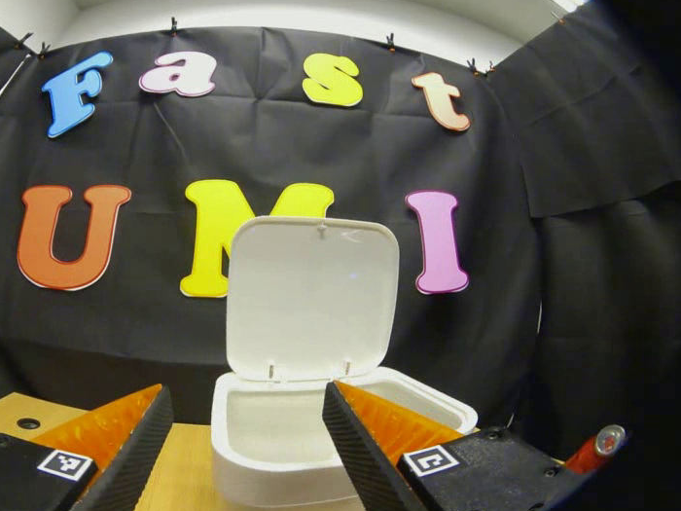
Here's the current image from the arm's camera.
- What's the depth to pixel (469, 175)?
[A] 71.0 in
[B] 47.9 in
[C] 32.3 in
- [C]
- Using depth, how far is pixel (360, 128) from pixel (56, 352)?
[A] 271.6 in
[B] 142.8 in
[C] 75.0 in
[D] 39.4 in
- [D]
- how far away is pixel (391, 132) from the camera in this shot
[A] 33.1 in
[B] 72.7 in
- [A]
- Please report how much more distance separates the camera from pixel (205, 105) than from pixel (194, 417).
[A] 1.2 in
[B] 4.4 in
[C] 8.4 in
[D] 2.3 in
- [B]
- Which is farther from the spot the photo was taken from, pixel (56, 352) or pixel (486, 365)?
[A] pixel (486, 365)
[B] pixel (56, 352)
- [A]
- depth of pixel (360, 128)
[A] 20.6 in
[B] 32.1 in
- [B]
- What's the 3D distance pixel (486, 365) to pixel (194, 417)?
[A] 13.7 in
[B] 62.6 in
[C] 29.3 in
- [C]
